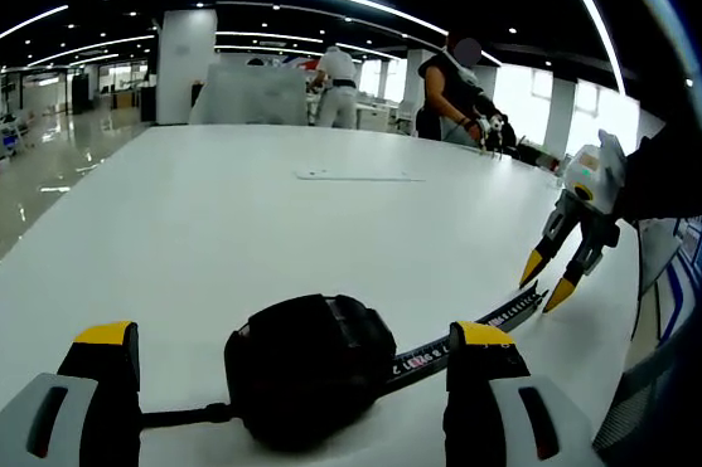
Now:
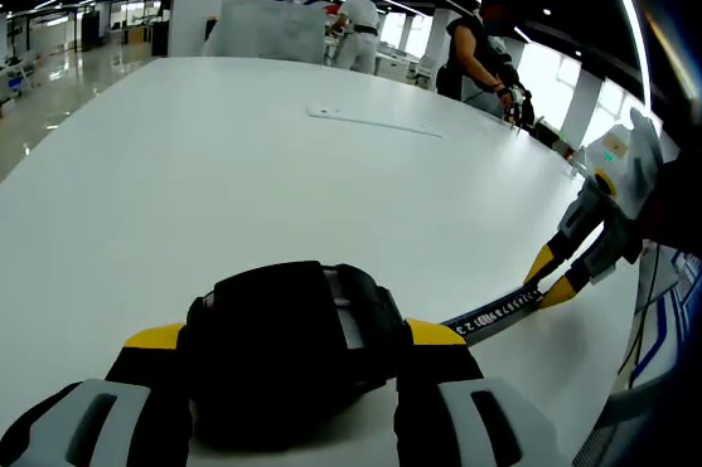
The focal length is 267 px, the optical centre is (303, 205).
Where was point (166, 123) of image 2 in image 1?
[169, 193]
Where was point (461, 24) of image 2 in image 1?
[431, 65]
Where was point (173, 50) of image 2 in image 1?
[161, 116]
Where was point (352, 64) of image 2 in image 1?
[334, 119]
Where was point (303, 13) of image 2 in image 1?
[283, 73]
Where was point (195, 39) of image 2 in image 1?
[183, 104]
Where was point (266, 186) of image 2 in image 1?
[267, 247]
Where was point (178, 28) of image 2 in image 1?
[165, 93]
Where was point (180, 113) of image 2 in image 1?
[180, 183]
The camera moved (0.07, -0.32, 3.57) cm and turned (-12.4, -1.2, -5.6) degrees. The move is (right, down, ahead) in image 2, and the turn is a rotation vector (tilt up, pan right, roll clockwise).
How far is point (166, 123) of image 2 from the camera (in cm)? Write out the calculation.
In image 1: (169, 193)
Lens distortion: too large to triangulate
Estimated depth ≈ 34.6 cm
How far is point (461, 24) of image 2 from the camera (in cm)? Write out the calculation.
In image 1: (431, 65)
Lens distortion: too large to triangulate
Estimated depth ≈ 101.7 cm
